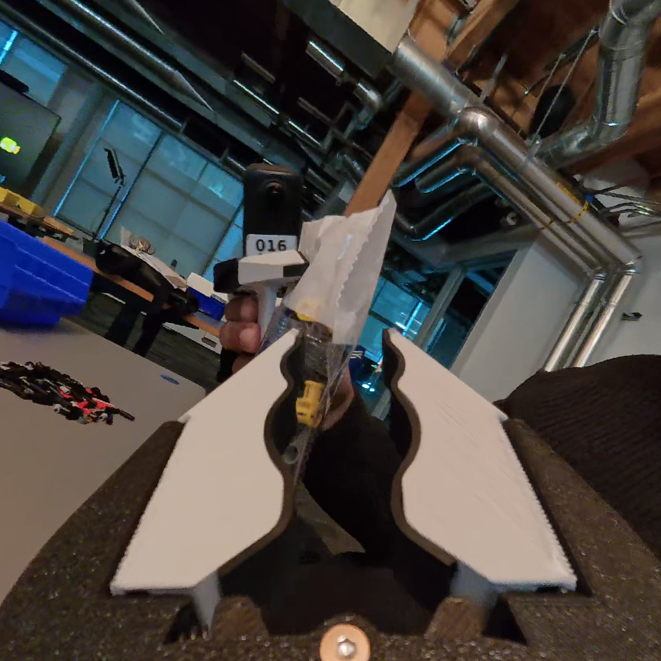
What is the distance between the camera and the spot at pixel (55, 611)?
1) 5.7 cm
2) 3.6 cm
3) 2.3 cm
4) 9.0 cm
1) 5.7 cm
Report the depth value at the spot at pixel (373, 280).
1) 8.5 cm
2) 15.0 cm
2) 15.0 cm
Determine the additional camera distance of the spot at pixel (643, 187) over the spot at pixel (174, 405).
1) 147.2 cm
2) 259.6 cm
2) 259.6 cm
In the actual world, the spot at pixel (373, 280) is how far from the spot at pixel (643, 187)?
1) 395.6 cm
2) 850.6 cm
1) 395.6 cm
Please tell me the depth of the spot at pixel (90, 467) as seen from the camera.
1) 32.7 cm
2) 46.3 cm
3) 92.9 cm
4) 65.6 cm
1) 32.7 cm
